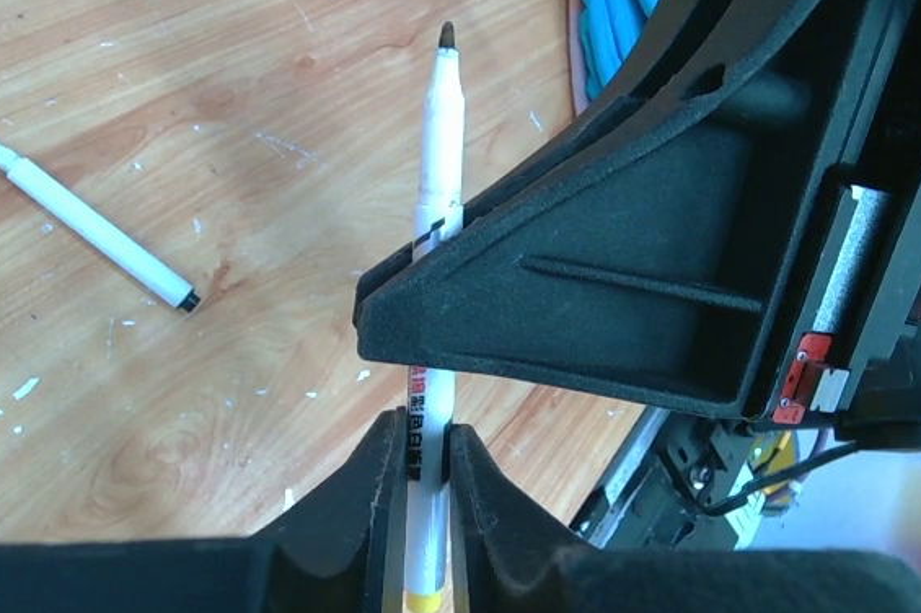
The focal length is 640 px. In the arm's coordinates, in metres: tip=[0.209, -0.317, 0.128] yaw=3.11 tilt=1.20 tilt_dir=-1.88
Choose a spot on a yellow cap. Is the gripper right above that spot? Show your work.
Yellow cap: pixel (424, 605)
Where the gripper would land: (253, 454)
Gap right in the image ≈ 0.006 m
Gap up in the image ≈ -0.041 m
Image right, in the arm's axes = (cos(yaw), sin(yaw)) = (cos(3.11), sin(3.11)) = (-1.000, 0.032)
Image up, in the arm's axes = (-sin(yaw), cos(yaw)) = (-0.032, -1.000)
Move = gap right × image right + gap up × image up = 0.006 × (-1.000, 0.032) + (-0.041) × (-0.032, -1.000) = (-0.005, 0.041) m
New position = tip + move = (0.209, -0.317) + (-0.005, 0.041) = (0.204, -0.276) m
Distance to move = √((-0.005)² + 0.041²) = 0.041 m
Lined up (within 0.02 m)? 0.041 ≥ 0.02, so no
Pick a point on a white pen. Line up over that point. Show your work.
White pen: pixel (25, 173)
Where the gripper would land: (253, 454)
Gap right in the image ≈ -0.089 m
Gap up in the image ≈ 0.082 m
Image right, in the arm's axes = (cos(yaw), sin(yaw)) = (cos(3.11), sin(3.11)) = (-1.000, 0.032)
Image up, in the arm's axes = (-sin(yaw), cos(yaw)) = (-0.032, -1.000)
Move = gap right × image right + gap up × image up = -0.089 × (-1.000, 0.032) + 0.082 × (-0.032, -1.000) = (0.086, -0.085) m
New position = tip + move = (0.209, -0.317) + (0.086, -0.085) = (0.295, -0.402) m
Distance to move = √(0.086² + (-0.085)²) = 0.121 m
Lined up before the move (within 0.02 m)? 0.121 ≥ 0.02, so no
